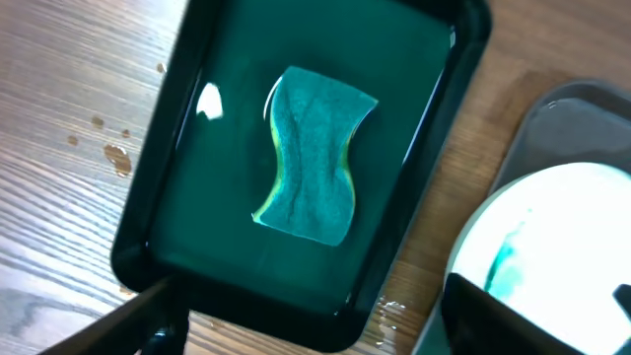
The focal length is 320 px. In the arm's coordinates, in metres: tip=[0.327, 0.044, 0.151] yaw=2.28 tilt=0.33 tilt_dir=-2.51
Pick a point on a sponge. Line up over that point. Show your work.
Sponge: at (311, 157)
Where the gripper would land: (310, 204)
Offset right in the picture ≈ 0.000 m
Offset up in the picture ≈ 0.033 m
Picture right, in the arm's axes = (cos(yaw), sin(yaw)) = (cos(2.28), sin(2.28)) = (-0.651, 0.759)
Picture up, in the arm's axes = (-sin(yaw), cos(yaw)) = (-0.759, -0.651)
Move = offset right · picture right + offset up · picture up = 0.000 · (-0.651, 0.759) + 0.033 · (-0.759, -0.651) = (-0.025, -0.021) m
Target = tip + move = (0.327, 0.044) + (-0.025, -0.021) = (0.302, 0.023) m
Distance to move = √((-0.025)² + (-0.021)²) = 0.033 m
Lined up already (within 0.02 m)? 0.033 ≥ 0.02, so no
